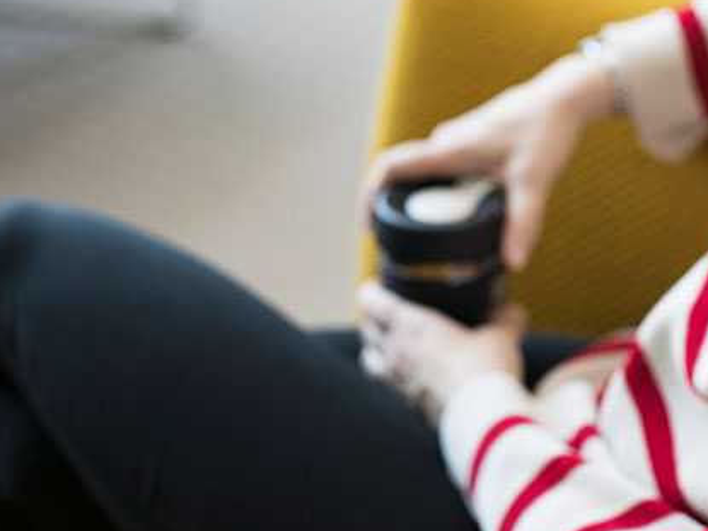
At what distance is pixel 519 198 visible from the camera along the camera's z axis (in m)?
1.19

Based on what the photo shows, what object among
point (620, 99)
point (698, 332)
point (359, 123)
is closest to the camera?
point (698, 332)

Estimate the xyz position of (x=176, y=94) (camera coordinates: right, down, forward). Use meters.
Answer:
(-0.20, -0.20, 2.26)

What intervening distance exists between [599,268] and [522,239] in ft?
0.38

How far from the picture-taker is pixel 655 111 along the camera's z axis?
119cm

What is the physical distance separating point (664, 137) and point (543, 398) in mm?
192

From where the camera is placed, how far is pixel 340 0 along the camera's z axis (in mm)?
2426

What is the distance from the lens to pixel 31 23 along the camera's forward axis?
2371 millimetres

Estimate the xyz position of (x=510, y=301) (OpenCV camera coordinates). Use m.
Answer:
(0.11, 0.02, 1.31)

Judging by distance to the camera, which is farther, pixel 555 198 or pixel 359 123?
pixel 359 123

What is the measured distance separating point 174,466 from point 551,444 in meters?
0.20

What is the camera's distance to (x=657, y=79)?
3.89ft

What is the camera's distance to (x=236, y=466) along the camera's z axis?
1.04 metres

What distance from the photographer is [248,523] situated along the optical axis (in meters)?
1.02

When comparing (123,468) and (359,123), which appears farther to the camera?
(359,123)

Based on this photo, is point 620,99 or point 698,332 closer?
point 698,332

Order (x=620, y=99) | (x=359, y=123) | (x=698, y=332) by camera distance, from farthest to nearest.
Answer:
(x=359, y=123), (x=620, y=99), (x=698, y=332)

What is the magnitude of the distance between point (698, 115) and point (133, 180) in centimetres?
104

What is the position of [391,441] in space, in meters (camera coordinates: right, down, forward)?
(0.02, 0.10, 1.06)

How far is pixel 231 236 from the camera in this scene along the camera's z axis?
80.7 inches

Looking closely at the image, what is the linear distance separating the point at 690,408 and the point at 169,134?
49.2 inches

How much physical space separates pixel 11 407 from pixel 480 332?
29 cm

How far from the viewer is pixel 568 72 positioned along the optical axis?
1.20 m
